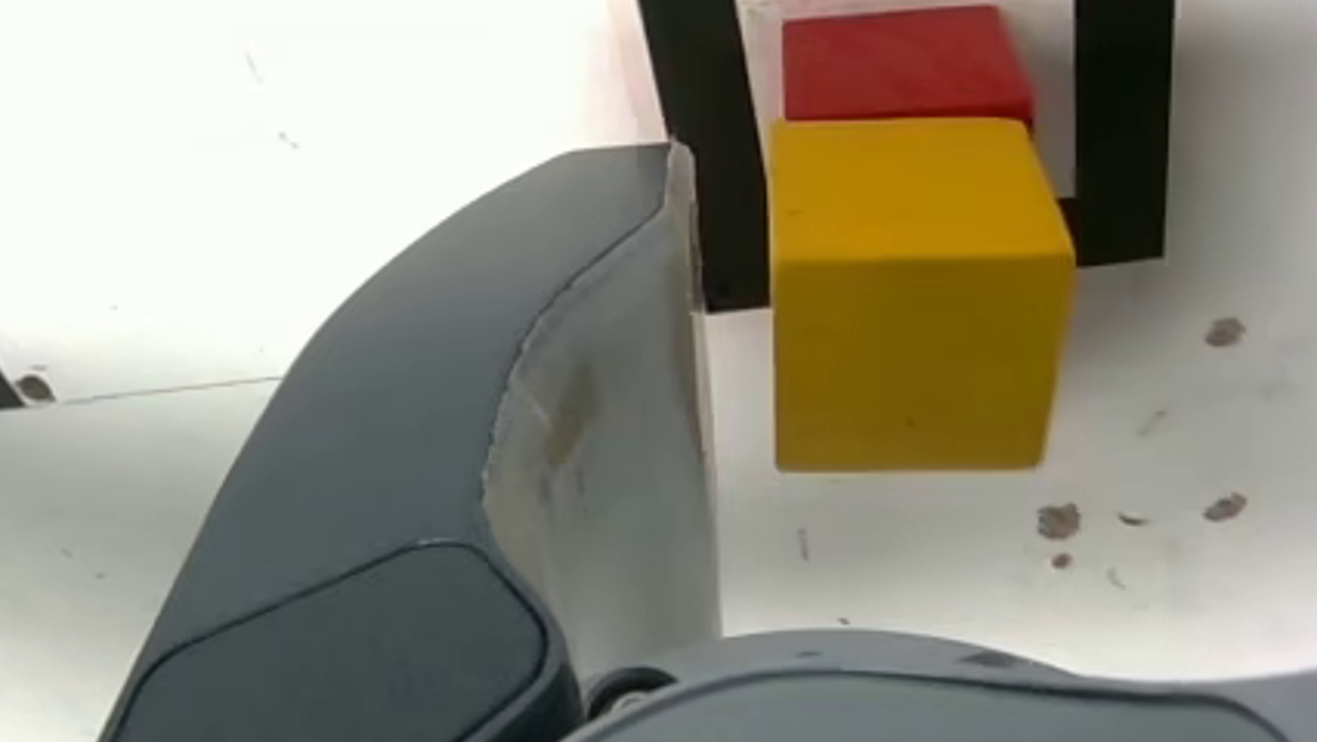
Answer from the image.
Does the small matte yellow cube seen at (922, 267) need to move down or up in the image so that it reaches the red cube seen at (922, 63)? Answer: Up.
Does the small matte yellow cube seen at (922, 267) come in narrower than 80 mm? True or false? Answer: True.
